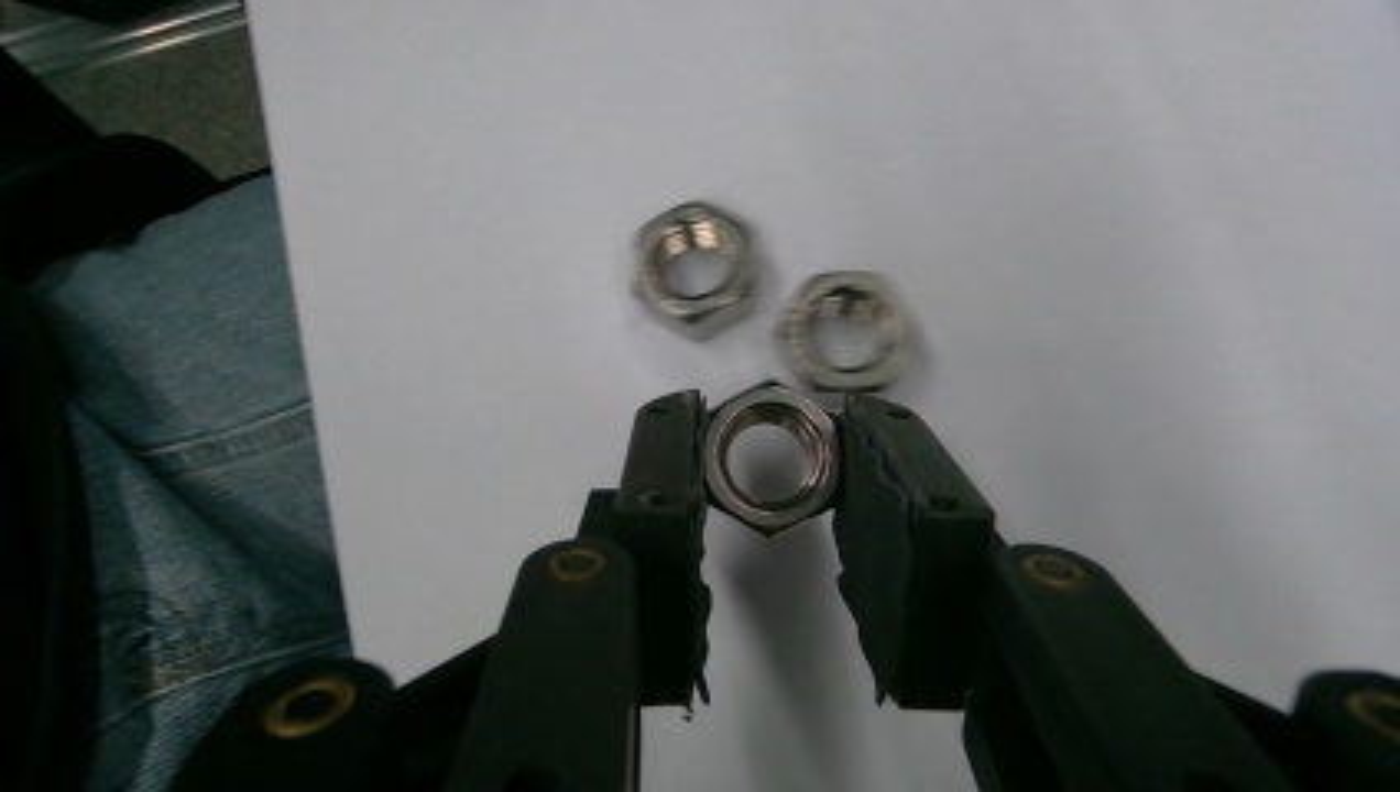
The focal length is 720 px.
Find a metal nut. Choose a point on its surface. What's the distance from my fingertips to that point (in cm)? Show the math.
Where the fingertips would meet: pixel (755, 437), depth: about 11.2 cm
Metal nut: pixel (691, 229), depth: about 13.2 cm
Ahead = object depth - fingertip depth = 13.2 - 11.2 = 2.0 cm
Right of the fingertips: about -1.0 cm
Down from the fingertips: about -3.7 cm
Straight-line distance = sqrt(ahead^2 + right^2 + down^2) = sqrt(2.0^2 + (-1.0)^2 + (-3.7)^2) = 4.3 cm
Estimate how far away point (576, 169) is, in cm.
14.5
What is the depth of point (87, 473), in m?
0.222
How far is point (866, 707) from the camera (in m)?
0.117
